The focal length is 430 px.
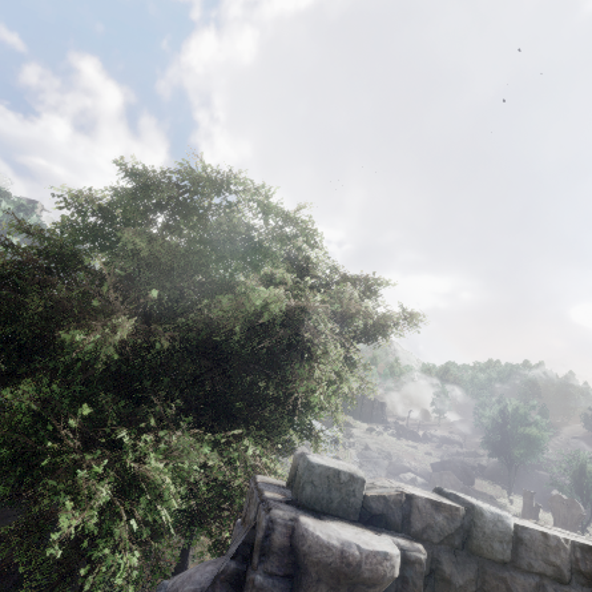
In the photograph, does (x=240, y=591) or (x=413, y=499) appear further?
(x=413, y=499)

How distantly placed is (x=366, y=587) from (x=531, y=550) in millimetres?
1810

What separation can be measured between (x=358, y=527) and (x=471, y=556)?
1105 mm

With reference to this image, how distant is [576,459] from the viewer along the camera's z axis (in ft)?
159

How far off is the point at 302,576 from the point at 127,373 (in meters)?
5.75

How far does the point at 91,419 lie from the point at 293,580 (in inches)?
135

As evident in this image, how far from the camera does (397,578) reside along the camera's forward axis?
133 inches

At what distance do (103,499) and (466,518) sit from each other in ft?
10.3

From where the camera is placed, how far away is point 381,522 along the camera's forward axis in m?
3.72

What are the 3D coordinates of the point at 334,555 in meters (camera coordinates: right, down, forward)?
(0.27, 1.71, 3.05)

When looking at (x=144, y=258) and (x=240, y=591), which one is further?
(x=144, y=258)

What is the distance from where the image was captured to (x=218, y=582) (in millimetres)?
3446

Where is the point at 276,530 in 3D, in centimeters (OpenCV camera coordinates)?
(-13, 167, 330)

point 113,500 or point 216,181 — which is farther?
point 216,181

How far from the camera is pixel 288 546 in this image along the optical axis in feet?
10.8

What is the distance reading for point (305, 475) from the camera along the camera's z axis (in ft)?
12.1

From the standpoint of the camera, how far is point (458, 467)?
187 feet

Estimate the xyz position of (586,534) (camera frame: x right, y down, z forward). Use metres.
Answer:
(32.59, 26.26, 49.25)

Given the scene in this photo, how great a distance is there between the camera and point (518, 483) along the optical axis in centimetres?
6926

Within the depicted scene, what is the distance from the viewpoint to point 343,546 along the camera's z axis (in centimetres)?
304

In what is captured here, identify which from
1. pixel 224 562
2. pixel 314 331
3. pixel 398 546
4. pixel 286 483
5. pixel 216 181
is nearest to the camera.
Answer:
pixel 398 546

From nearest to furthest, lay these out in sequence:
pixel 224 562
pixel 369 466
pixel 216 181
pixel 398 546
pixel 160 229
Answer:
pixel 398 546 < pixel 224 562 < pixel 160 229 < pixel 216 181 < pixel 369 466

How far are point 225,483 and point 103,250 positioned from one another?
4922mm
